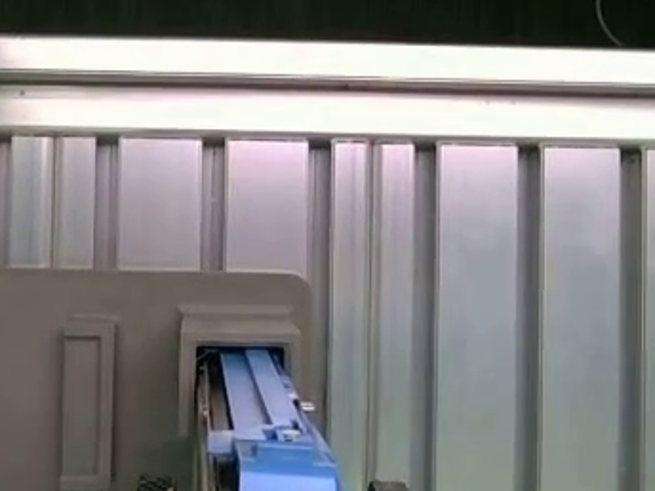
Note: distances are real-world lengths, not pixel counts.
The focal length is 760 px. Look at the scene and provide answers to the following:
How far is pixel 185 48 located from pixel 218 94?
21 millimetres

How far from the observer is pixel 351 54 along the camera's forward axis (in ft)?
0.917

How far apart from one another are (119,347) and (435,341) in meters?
0.116

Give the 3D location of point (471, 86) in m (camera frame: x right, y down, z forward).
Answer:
(0.054, -0.060, 0.289)

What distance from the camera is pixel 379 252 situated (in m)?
0.288

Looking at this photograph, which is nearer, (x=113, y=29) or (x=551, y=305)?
(x=551, y=305)

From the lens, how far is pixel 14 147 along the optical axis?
0.859 feet

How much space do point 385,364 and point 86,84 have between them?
0.500 feet

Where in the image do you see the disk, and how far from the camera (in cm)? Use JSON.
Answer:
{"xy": [280, 482], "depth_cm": 13.5}

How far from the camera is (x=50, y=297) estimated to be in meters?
0.261

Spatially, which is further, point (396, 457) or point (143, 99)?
point (396, 457)

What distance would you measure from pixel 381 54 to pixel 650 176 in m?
0.113

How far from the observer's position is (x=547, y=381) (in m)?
0.302

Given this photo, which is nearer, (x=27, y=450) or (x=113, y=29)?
(x=27, y=450)

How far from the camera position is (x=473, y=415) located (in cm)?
29.8

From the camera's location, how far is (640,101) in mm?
301

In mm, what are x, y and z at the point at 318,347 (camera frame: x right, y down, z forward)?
(-4, 37, 286)

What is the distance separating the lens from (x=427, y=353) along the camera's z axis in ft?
0.964
